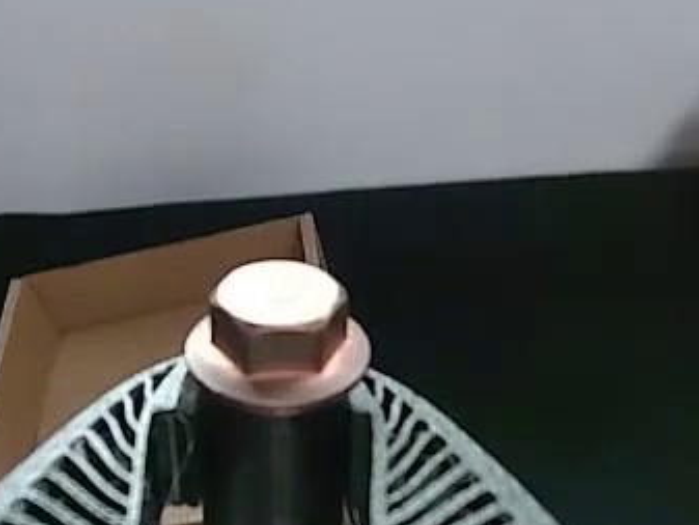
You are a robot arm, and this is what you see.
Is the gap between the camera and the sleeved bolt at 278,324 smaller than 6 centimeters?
No
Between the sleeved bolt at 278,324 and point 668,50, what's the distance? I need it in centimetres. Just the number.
39.9
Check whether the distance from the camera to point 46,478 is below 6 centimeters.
No
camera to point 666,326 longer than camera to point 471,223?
No
